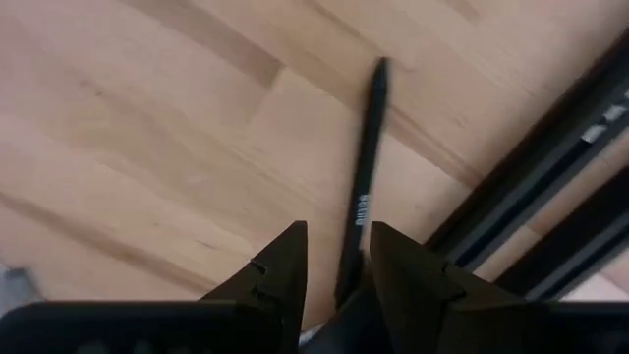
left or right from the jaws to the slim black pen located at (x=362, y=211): Right
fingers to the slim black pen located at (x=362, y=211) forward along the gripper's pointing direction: 6 cm
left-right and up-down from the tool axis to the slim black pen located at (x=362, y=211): Right 2 cm and down 2 cm
